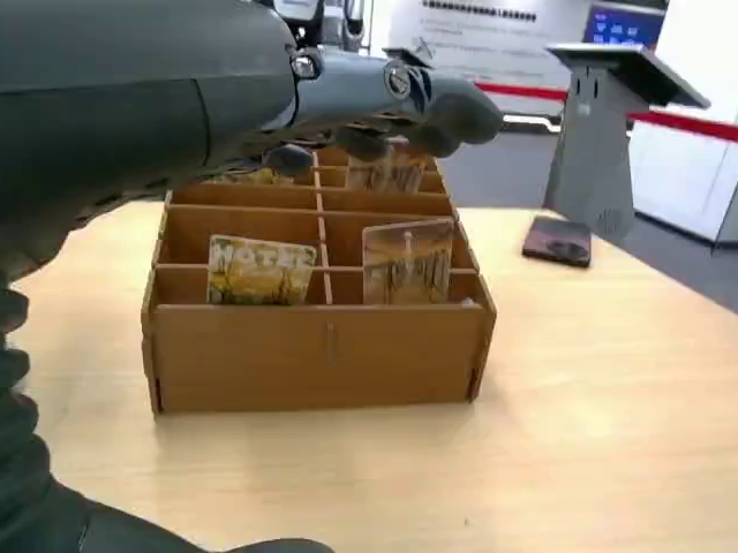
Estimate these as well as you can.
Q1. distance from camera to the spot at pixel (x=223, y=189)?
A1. About 34.6 cm.

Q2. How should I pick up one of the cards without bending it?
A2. Gently, by its edges.

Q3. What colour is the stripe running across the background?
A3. The stripe is red.

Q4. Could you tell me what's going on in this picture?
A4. A dark robotic hand reaches across a table in front of a divided container with picture cards standing in it, with a grey stand off to the right.

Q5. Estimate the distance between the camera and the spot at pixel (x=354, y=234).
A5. About 35.7 cm.

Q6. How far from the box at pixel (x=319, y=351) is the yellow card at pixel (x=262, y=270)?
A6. About 6.3 cm.

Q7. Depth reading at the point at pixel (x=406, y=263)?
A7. About 30.6 cm.

